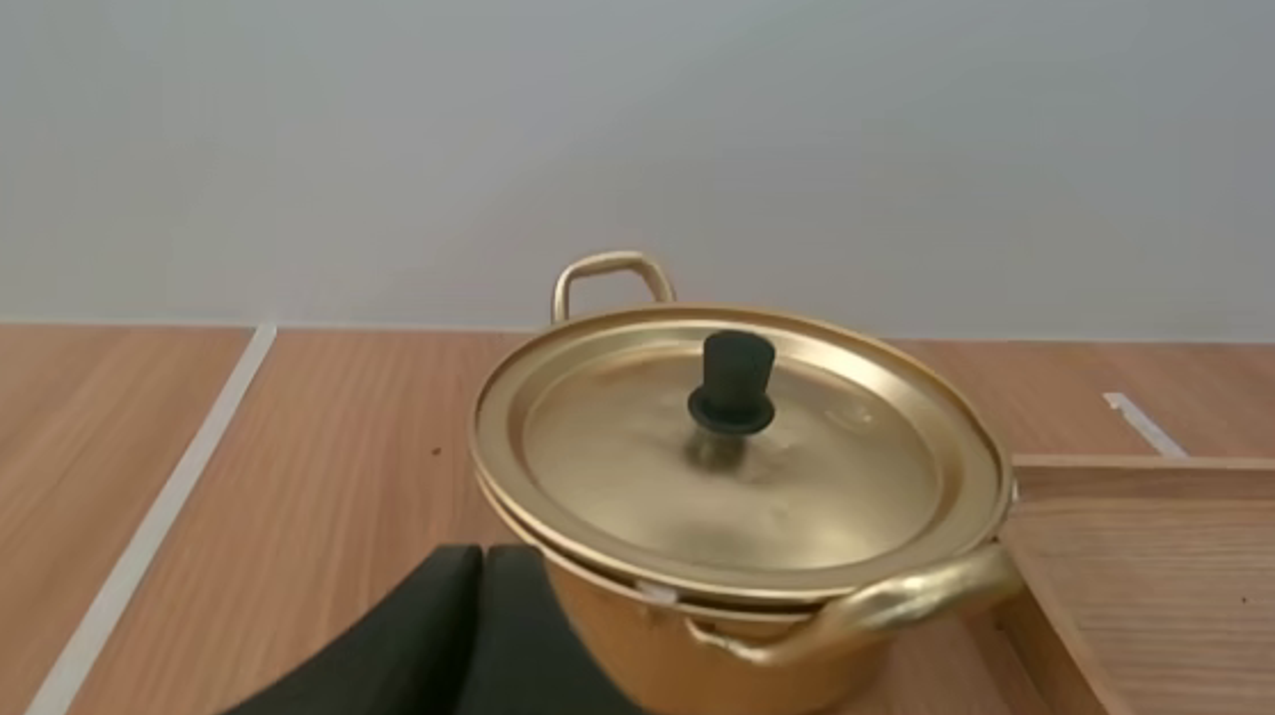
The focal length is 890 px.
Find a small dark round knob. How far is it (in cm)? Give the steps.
Pixel: (730, 403)
Opposite edges: (730, 435), (734, 332)
Apparent size = √((734 - 730)² + (435 - 332)²) = 103 px
Actual size ≈ 3.2 cm
Distance = focal length · actual size / apparent size = 890 · 3.2 / 103 = 27.7 cm
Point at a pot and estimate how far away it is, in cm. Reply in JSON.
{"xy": [755, 494], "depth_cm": 25.6}
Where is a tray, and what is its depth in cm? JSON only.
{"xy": [1155, 627], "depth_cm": 30.5}
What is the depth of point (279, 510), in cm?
35.8
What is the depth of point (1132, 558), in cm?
33.6
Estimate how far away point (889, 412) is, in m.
0.310
